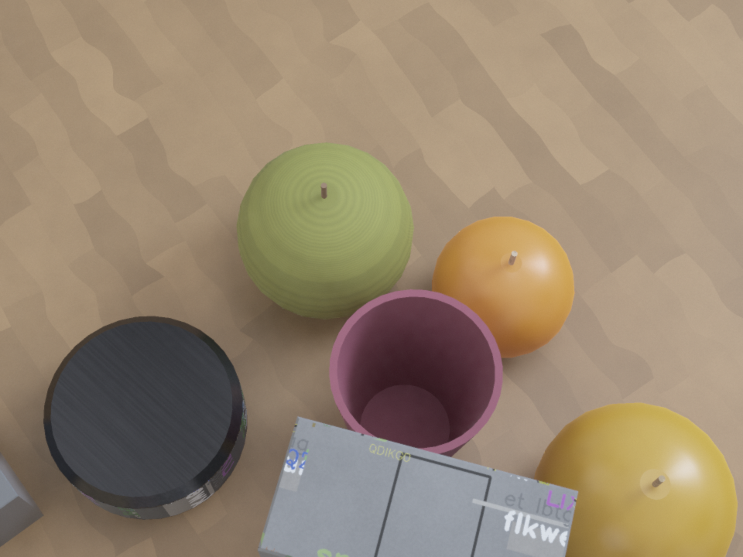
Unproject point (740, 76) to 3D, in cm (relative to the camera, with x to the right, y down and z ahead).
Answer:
(19.0, -10.4, 61.0)

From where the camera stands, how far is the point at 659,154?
0.592 meters

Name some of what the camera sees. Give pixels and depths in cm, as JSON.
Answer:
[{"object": "cup", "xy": [416, 371], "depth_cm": 52.7}]

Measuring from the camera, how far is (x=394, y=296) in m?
0.462

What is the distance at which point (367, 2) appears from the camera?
621mm

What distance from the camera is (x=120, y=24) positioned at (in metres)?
0.613

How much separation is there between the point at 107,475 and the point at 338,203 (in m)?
0.149

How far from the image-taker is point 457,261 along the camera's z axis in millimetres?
513

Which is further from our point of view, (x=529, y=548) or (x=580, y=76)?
(x=580, y=76)

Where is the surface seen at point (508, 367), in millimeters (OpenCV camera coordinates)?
(64, 41, 550)

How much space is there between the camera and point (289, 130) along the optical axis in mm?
593

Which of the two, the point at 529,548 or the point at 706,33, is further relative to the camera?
the point at 706,33

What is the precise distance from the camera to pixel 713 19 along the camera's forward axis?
62.2cm

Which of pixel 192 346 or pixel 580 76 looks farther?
pixel 580 76

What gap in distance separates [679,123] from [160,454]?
30.6 centimetres

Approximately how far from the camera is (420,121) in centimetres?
59.6

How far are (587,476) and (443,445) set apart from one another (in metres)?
0.062

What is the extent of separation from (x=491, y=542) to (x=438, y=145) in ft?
0.939
